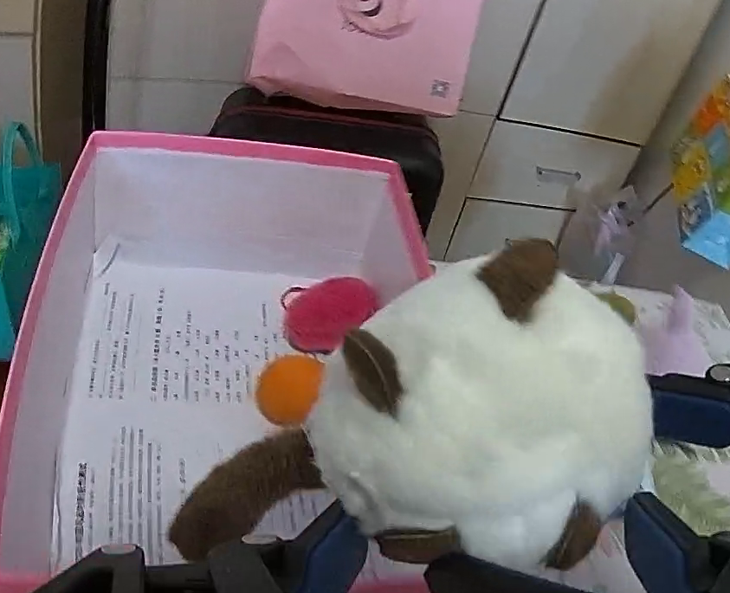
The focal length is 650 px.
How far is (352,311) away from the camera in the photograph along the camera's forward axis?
0.42 m

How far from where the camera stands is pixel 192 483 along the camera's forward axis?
341 millimetres

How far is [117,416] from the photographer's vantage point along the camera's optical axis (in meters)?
0.36

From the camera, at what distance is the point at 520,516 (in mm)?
130

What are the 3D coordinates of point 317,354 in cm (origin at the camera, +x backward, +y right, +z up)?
(-43.0, -3.2, -3.8)

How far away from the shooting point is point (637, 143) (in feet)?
4.08

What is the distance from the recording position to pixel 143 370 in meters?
0.39

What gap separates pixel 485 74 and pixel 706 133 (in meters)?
0.40

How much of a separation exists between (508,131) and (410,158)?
0.33 m

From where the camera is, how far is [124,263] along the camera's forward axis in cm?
44.7

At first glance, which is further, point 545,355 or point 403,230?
point 403,230

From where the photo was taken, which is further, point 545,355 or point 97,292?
point 97,292

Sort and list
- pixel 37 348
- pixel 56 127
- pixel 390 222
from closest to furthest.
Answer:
pixel 37 348, pixel 390 222, pixel 56 127

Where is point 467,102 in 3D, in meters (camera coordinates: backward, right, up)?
(-1.137, 0.175, 0.356)

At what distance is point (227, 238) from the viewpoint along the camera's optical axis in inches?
17.68

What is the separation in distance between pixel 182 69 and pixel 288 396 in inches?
32.40

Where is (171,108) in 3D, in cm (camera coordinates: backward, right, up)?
(-105.4, -34.1, 32.3)

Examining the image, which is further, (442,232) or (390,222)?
(442,232)

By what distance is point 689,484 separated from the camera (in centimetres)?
41.7

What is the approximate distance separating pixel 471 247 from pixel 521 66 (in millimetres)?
431

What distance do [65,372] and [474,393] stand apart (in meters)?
0.30

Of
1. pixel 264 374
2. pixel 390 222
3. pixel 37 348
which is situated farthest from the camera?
pixel 390 222

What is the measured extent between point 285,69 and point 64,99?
1.975 ft
